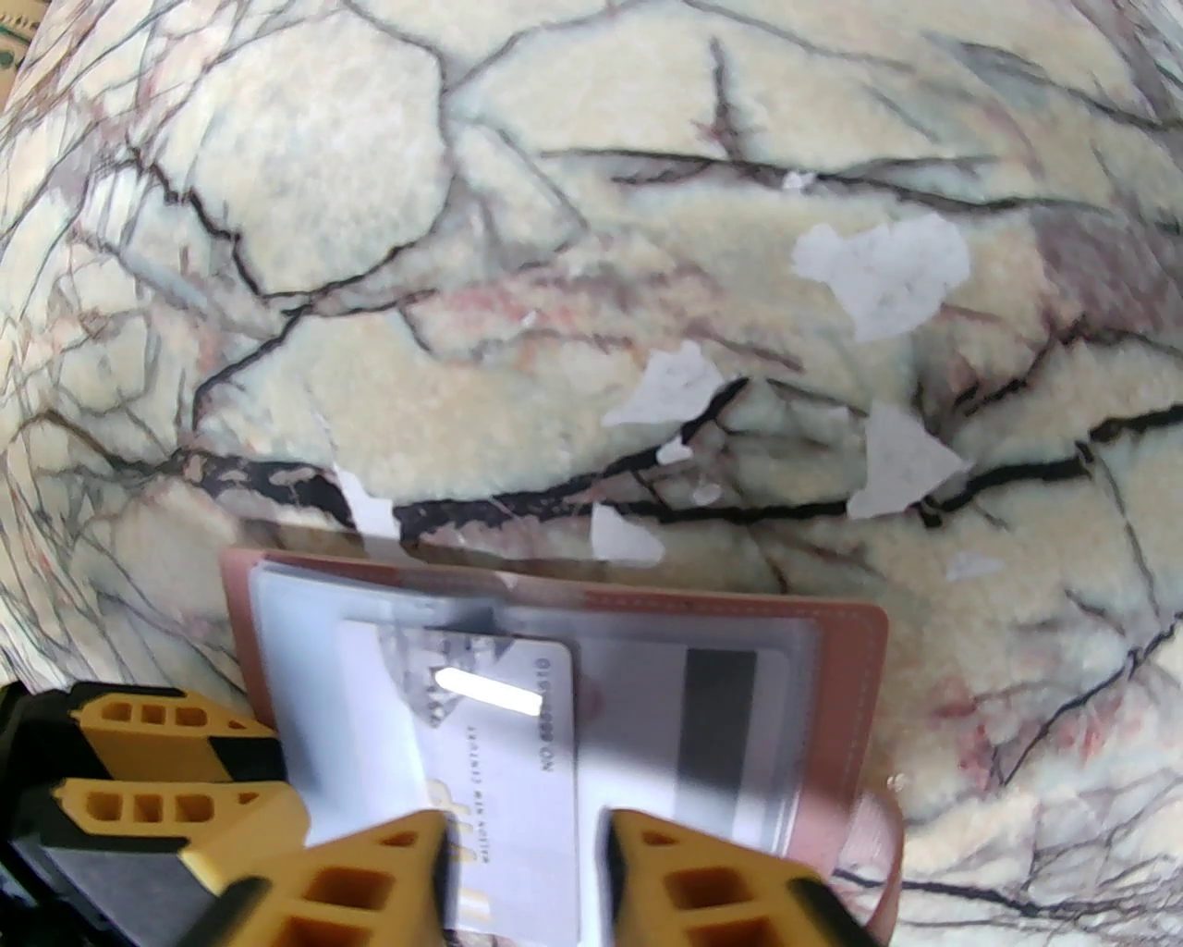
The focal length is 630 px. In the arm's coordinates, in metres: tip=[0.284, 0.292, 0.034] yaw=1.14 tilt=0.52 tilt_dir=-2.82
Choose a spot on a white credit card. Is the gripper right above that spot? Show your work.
White credit card: pixel (499, 768)
Spot straight below the gripper: (603, 711)
Offset right in the image: about -0.023 m
Offset up in the image: about -0.018 m
Image right, in the arm's axes = (cos(yaw), sin(yaw)) = (cos(1.14), sin(1.14)) = (0.418, 0.909)
Image up, in the arm's axes = (-sin(yaw), cos(yaw)) = (-0.909, 0.418)
Move = offset right * image right + offset up * image up = -0.023 * (0.418, 0.909) + (-0.018) * (-0.909, 0.418) = (0.007, -0.028) m
Target = tip + move = (0.284, 0.292) + (0.007, -0.028) = (0.291, 0.264) m
Distance to move = sqrt(0.007^2 + (-0.028)^2) = 0.029 m
Lined up (within 0.02 m)? 0.029 >= 0.02, so no
